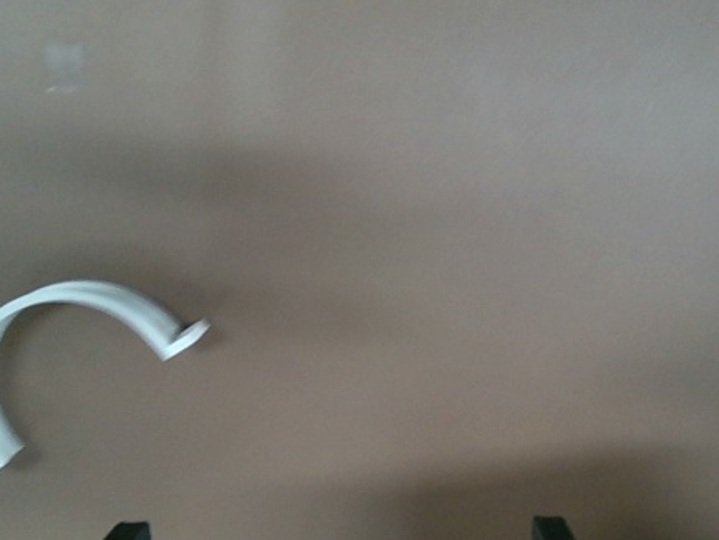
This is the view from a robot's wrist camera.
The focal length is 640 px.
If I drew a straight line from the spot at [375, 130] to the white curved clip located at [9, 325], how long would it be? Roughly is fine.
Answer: ~29 cm
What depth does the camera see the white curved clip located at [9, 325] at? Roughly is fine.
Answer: ~46 cm
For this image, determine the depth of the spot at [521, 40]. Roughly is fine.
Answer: ~41 cm
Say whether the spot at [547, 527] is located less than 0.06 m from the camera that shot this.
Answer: no
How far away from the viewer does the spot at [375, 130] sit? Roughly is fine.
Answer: ~42 cm
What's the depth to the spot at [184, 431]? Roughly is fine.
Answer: ~48 cm
